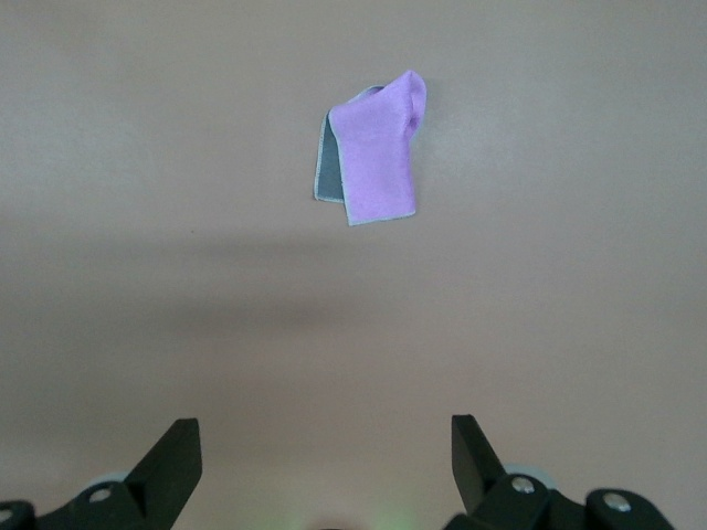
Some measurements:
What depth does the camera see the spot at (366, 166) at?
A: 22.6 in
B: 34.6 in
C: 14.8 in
A

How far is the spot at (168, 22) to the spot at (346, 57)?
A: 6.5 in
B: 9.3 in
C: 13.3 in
B

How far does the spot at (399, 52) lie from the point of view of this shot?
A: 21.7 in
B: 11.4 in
A

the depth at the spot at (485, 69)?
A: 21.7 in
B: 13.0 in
A

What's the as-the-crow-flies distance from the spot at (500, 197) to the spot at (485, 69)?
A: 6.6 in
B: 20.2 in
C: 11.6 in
A

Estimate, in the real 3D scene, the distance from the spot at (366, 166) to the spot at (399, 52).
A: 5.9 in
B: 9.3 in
A

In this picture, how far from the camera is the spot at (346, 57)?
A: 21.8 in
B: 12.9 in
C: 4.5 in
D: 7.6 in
A

